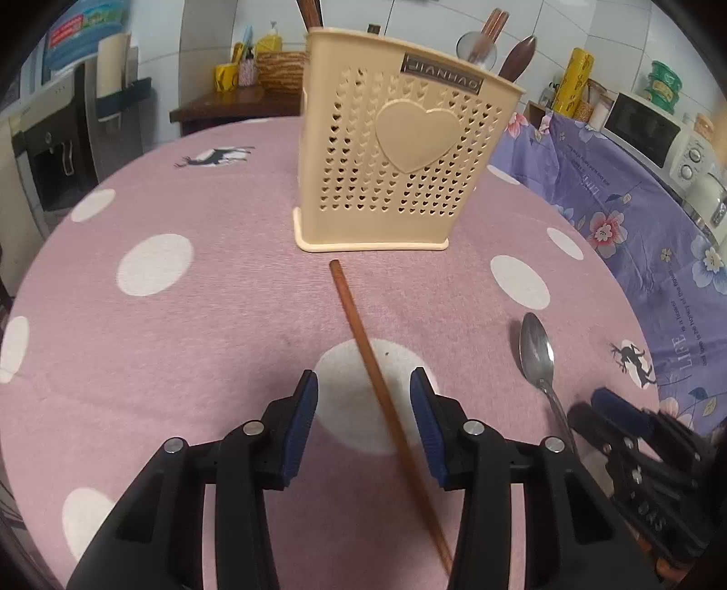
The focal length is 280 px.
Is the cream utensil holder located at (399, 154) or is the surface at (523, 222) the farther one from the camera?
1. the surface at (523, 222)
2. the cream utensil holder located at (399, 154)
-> 1
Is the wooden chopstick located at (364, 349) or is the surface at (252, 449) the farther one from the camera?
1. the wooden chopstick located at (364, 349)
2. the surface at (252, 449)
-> 1
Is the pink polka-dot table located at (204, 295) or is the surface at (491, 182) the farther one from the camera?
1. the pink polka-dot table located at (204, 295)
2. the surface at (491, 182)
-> 2
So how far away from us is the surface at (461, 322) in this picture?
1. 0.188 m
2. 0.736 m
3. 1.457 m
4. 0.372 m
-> 1
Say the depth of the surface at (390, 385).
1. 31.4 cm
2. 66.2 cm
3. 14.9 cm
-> 3
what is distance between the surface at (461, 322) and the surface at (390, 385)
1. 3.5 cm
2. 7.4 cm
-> 2
